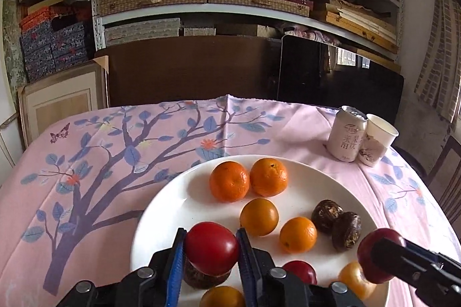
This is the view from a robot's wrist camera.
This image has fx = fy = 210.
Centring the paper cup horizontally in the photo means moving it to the left.
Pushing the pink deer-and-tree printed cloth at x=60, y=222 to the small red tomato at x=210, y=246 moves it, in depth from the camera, closer
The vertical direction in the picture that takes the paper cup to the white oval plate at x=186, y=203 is down.
